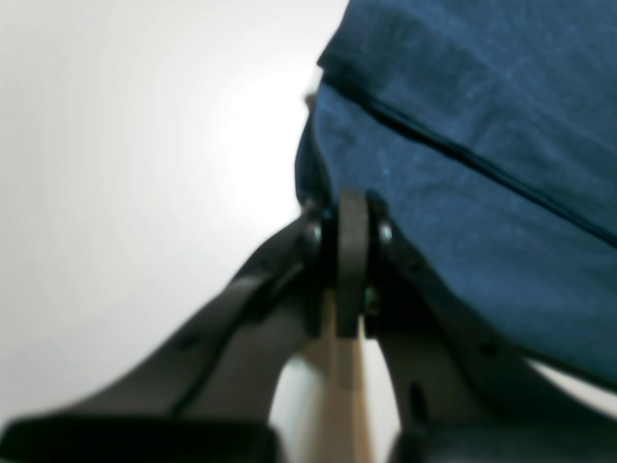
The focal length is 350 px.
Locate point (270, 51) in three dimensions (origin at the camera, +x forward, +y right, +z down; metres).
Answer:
(0.138, -0.014, -0.070)

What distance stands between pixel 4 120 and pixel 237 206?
7.7 centimetres

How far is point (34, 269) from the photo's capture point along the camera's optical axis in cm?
11.1

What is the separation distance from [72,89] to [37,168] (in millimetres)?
30

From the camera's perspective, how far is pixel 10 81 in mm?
121

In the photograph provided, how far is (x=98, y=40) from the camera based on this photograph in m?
0.129

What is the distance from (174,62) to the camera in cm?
13.2

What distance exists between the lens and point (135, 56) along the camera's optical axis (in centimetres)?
13.0

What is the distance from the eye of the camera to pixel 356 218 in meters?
0.101

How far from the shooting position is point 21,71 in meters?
0.123

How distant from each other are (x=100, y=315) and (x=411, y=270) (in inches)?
3.66

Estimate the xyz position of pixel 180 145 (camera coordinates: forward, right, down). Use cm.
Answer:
(12.5, -4.4, -3.0)

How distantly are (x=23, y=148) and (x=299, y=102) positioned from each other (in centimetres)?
9.2

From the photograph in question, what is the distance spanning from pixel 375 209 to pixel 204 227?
2.25 inches

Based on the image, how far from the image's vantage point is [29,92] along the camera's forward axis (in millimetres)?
122

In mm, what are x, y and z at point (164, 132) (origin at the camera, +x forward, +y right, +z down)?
(126, -49, -34)

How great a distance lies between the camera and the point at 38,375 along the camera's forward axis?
105 mm

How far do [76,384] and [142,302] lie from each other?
0.028 metres
